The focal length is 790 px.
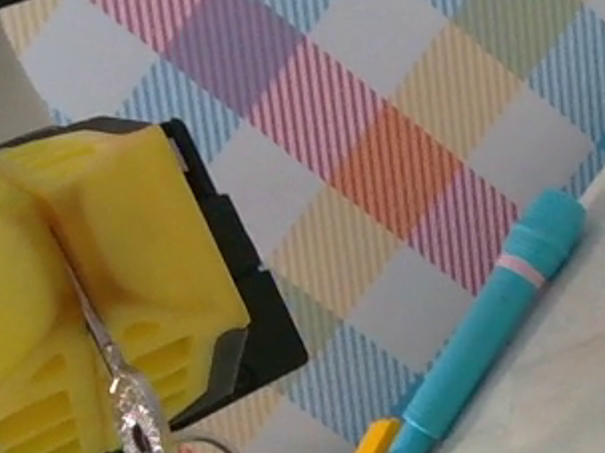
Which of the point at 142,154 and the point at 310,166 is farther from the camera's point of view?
the point at 310,166

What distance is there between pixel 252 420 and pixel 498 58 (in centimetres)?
38.5

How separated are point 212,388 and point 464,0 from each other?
0.612m

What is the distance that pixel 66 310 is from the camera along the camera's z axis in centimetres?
9.0

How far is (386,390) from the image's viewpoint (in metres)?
0.705

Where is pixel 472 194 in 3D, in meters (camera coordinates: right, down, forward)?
(0.150, -0.028, 0.696)

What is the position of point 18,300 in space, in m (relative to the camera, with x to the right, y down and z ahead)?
(-0.032, 0.009, 0.090)

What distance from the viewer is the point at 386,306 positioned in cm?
69.6

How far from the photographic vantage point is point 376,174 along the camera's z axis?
0.684 metres

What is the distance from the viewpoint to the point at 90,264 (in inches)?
3.57

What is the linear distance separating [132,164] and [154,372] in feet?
0.096

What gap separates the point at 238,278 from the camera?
0.175m

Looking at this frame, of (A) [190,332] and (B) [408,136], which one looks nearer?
(A) [190,332]

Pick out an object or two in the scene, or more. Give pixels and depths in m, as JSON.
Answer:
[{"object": "key", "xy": [124, 410], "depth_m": 0.101}]

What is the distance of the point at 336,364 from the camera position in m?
0.697

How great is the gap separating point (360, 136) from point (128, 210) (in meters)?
0.590

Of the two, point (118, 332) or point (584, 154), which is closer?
point (118, 332)

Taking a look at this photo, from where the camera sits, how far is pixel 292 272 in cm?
68.4
